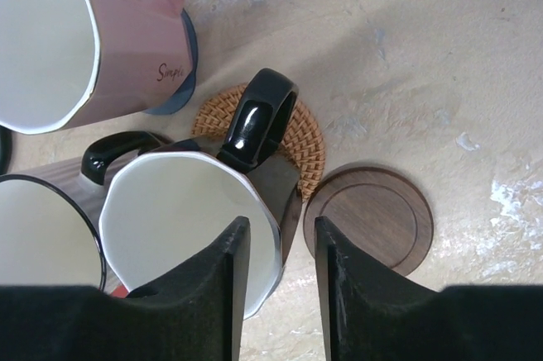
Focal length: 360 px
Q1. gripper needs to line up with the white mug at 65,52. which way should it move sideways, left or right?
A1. left

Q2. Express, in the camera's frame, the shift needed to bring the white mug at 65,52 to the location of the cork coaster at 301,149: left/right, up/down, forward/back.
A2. right by 134 millimeters, down by 50 millimeters, forward by 48 millimeters

